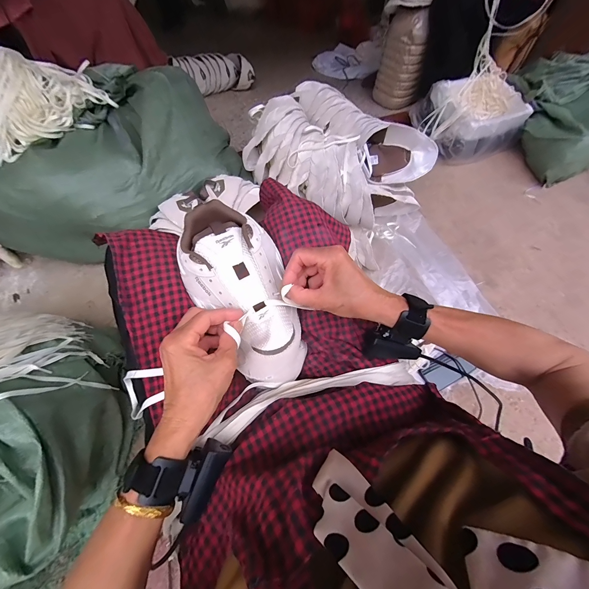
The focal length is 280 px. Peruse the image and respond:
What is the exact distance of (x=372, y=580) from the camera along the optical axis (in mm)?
145

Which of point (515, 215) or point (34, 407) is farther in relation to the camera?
point (515, 215)

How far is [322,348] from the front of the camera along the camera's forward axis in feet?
1.24

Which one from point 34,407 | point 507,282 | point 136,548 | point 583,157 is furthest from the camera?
point 583,157

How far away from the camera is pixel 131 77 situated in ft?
2.40

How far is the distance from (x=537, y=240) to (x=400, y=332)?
1076mm

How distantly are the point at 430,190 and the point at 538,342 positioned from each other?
0.96 meters

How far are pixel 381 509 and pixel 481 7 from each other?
58.30 inches

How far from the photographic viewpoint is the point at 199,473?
0.902 ft

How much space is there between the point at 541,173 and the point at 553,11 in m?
0.61

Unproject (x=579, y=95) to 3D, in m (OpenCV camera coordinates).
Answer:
(1.138, -0.794, 1.111)

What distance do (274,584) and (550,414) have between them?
12.53 inches

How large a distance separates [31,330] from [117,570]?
0.48m

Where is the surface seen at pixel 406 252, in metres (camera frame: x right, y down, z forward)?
(0.355, -0.132, 0.882)

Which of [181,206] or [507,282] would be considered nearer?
[181,206]

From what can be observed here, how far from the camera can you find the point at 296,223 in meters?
0.40

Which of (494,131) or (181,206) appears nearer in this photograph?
(181,206)

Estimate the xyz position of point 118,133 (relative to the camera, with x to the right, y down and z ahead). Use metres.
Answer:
(-0.427, -0.391, 0.676)

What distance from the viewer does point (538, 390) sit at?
32.0 cm

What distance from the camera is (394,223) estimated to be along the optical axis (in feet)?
3.19

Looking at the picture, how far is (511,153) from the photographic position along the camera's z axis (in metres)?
1.18

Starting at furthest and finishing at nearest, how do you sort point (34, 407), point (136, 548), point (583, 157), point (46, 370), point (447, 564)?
point (583, 157) > point (46, 370) > point (34, 407) > point (136, 548) > point (447, 564)

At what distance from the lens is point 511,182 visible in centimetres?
112.5
